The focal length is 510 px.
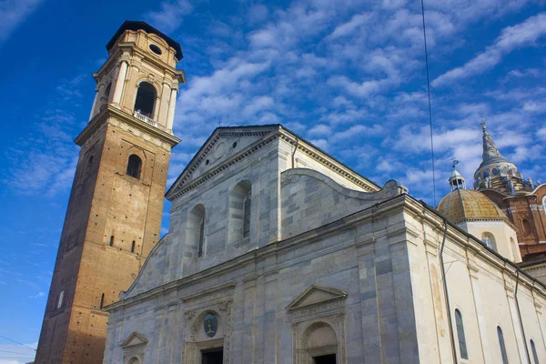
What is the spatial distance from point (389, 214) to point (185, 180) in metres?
12.3

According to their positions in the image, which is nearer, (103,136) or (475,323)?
(475,323)

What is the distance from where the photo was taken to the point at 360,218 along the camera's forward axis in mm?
14164

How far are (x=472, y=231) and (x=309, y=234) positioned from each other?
18.0m

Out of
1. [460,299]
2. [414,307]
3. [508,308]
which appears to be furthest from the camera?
[508,308]

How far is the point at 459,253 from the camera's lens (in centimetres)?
1568

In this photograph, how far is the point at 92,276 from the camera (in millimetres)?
29812

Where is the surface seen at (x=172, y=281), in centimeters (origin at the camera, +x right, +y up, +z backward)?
(-407, -403, -2047)

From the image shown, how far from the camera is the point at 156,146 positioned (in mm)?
37656

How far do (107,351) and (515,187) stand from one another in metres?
36.1

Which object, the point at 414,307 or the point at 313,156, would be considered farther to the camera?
the point at 313,156

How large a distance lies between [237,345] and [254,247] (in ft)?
10.8

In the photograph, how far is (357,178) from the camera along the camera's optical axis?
21.1m

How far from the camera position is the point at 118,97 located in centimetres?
3653

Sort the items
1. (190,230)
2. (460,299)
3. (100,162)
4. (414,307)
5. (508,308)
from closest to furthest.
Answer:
(414,307) → (460,299) → (508,308) → (190,230) → (100,162)

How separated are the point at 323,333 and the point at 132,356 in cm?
1056

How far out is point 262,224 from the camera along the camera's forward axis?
17.7m

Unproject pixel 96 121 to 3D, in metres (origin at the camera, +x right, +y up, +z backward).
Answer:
(-12.63, 4.34, -36.31)

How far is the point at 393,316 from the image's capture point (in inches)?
493

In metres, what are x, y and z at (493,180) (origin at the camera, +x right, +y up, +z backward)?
(20.00, 0.12, -45.88)

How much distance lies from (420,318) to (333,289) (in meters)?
2.73

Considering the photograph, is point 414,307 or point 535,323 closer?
point 414,307

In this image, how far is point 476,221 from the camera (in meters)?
30.2
